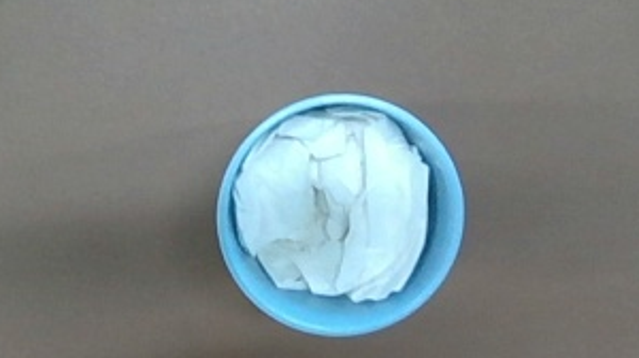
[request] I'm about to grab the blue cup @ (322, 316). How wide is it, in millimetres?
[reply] 81mm
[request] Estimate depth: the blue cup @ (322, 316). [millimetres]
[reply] 284mm
